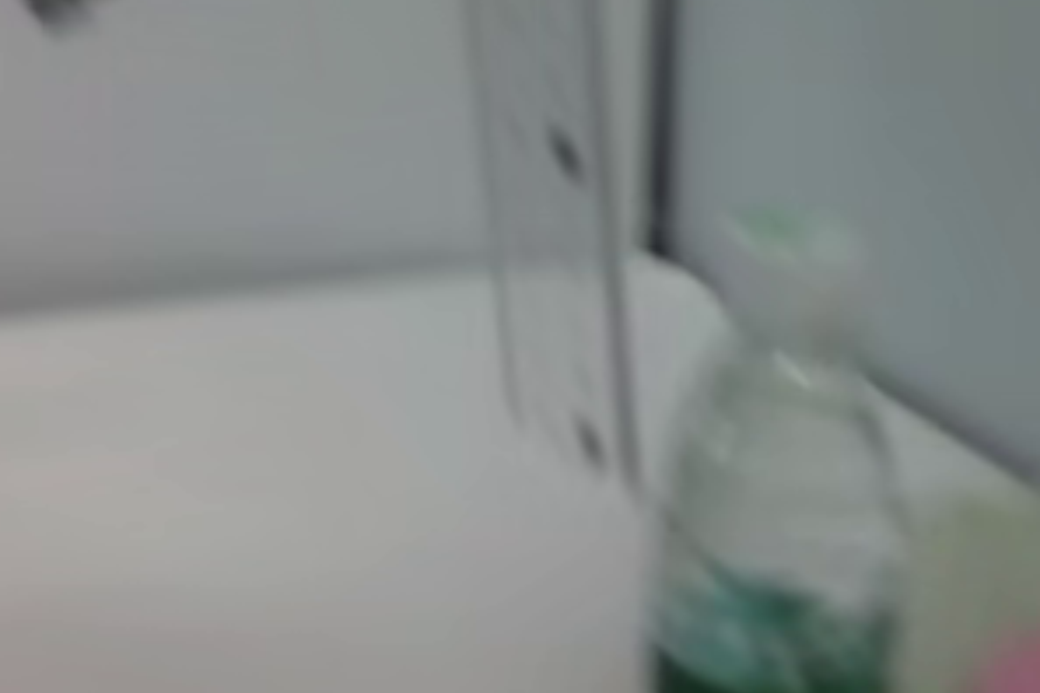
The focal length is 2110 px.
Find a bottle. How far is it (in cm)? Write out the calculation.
Pixel: (779, 537)
Endpoints: (662, 536), (900, 556)
Size in pixels = sqrt((900 - 662)**2 + (556 - 536)**2) = 239 px
Physical size ~ 5.5 cm
Distance from the camera = focal length * physical size / size in pixels = 2110 * 5.5 / 239 = 48.6 cm
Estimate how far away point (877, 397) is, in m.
0.906
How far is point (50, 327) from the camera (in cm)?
92.0
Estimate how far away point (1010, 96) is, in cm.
83.1
